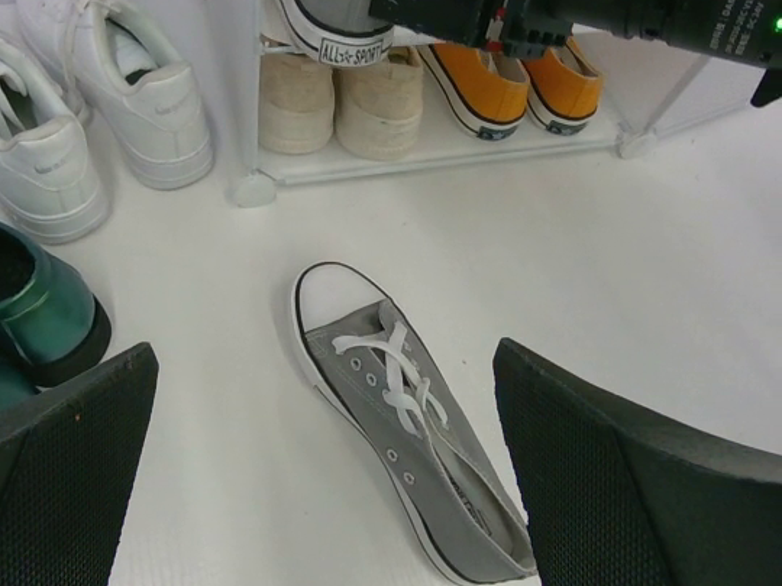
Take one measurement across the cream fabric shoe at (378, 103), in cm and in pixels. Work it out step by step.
True span ≈ 7.5 cm
Edge pixels: (338, 103), (422, 103)
Span in pixels = 422 - 338 = 84 px
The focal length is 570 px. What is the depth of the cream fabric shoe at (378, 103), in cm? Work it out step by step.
Distance = focal length * true span / span in pixels = 570 * 7.5 / 84 = 50.9 cm
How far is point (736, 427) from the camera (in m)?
0.453
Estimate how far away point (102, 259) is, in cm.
45.8
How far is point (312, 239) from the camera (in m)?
0.492
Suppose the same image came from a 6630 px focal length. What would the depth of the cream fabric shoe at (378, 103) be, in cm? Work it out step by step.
Distance = focal length * true span / span in pixels = 6630 * 7.5 / 84 = 592.0 cm
